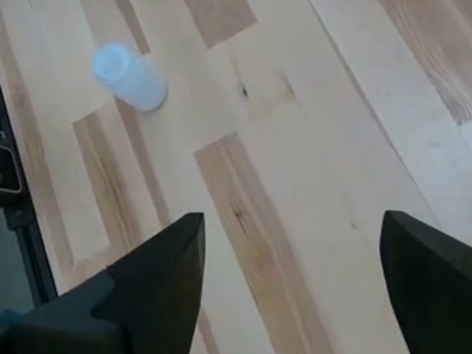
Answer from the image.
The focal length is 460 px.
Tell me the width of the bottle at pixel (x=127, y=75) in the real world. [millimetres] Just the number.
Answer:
32
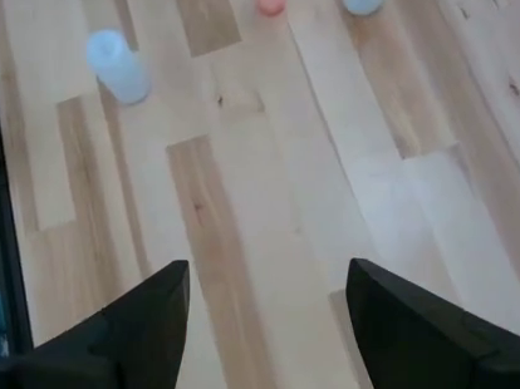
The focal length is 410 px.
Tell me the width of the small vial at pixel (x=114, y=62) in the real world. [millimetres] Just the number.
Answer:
33
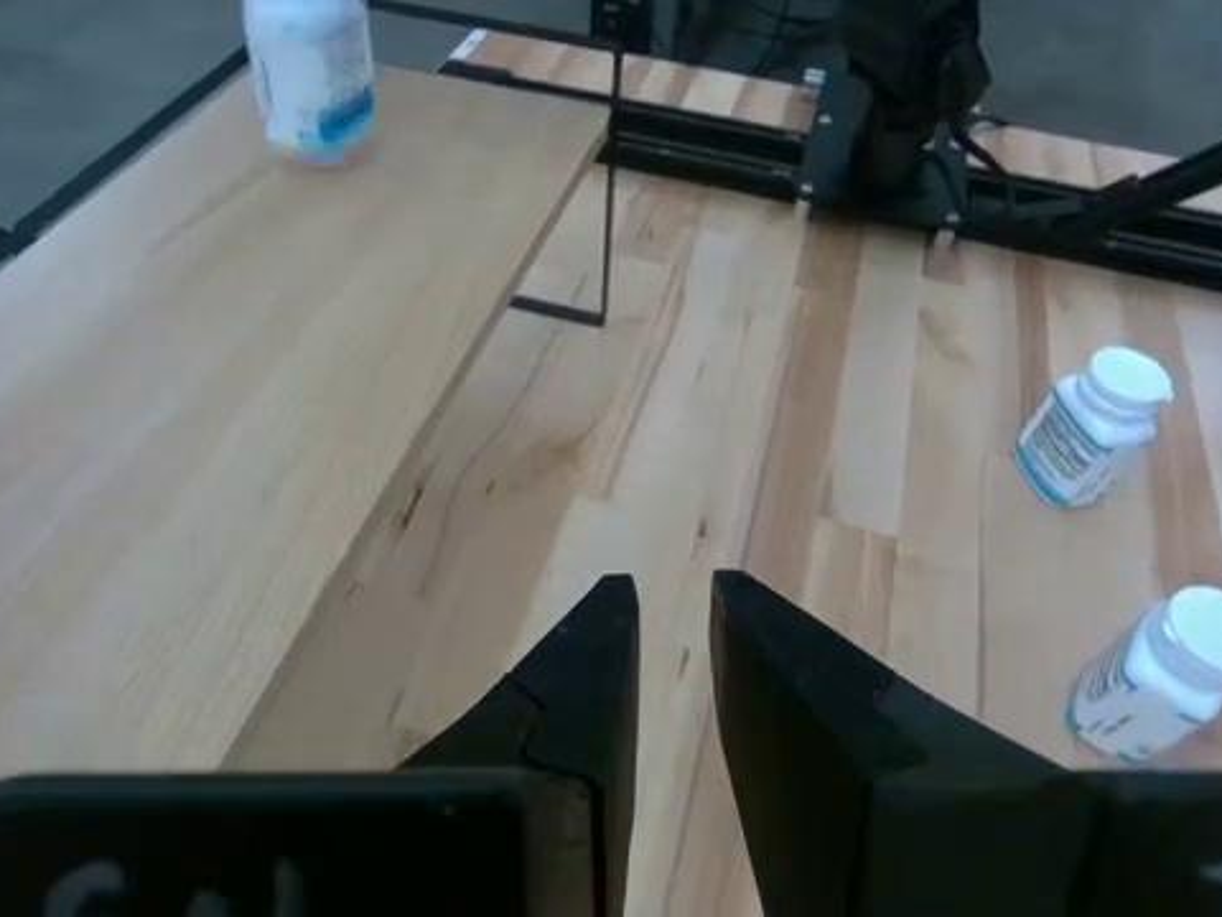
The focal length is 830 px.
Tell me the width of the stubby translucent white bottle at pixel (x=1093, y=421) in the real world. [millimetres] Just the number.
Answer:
51
